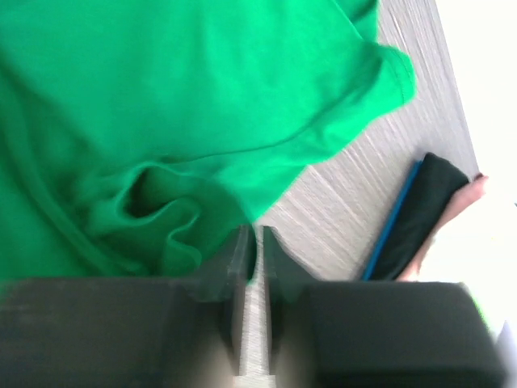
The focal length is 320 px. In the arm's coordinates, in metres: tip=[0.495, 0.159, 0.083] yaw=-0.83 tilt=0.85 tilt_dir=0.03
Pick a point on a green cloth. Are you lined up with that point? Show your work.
Green cloth: pixel (160, 120)
Where the gripper would land if lowered straight down: (224, 216)
Gap right in the picture ≈ -0.025 m
Gap up in the picture ≈ 0.050 m
Picture right, in the arm's axes = (cos(yaw), sin(yaw)) = (cos(-0.83), sin(-0.83)) = (0.675, -0.738)
Picture up, in the arm's axes = (-sin(yaw), cos(yaw)) = (0.738, 0.675)
Move = gap right × picture right + gap up × picture up = -0.025 × (0.675, -0.738) + 0.050 × (0.738, 0.675) = (0.020, 0.052) m
New position = tip + move = (0.495, 0.159) + (0.020, 0.052) = (0.515, 0.211) m
Length of the move = √(0.020² + 0.052²) = 0.056 m
Lined up (within 0.02 m)? 0.056 ≥ 0.02, so no
